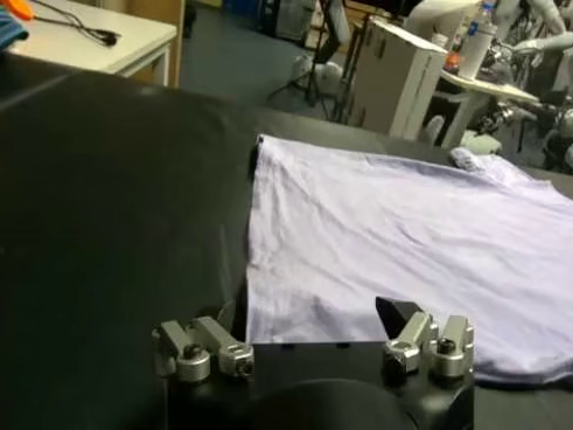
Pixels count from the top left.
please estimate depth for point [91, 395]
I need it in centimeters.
21.3
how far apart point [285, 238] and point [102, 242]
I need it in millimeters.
158
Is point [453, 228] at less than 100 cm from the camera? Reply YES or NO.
YES
